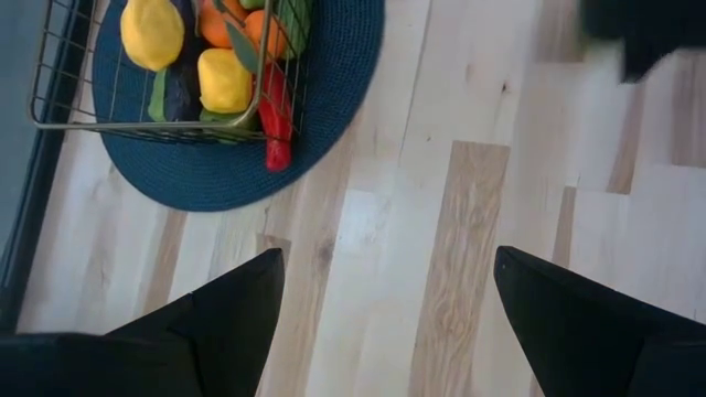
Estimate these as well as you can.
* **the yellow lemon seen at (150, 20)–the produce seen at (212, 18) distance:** 52 millimetres
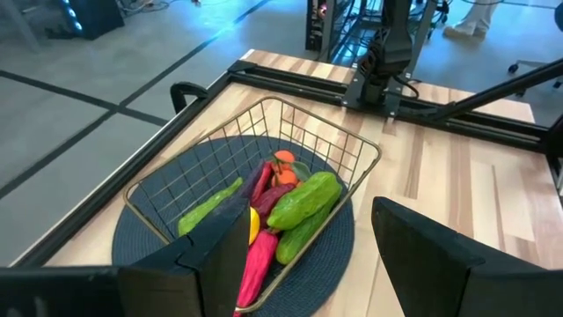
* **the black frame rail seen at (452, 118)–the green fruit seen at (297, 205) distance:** 464 millimetres
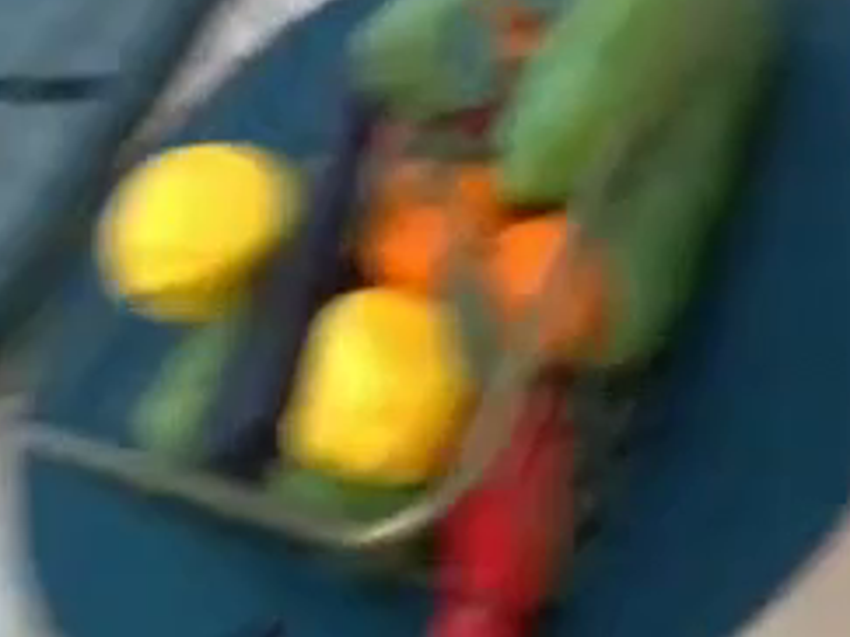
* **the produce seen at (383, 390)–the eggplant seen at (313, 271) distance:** 79 millimetres
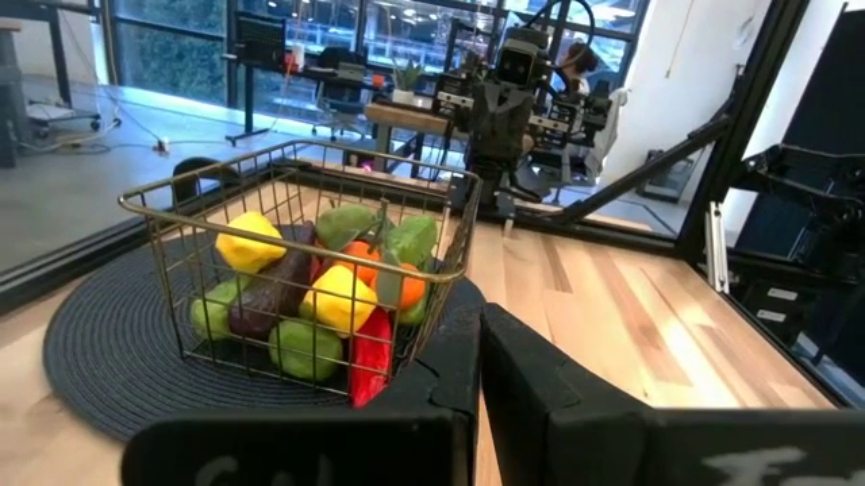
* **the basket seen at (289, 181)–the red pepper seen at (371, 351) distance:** 536 millimetres
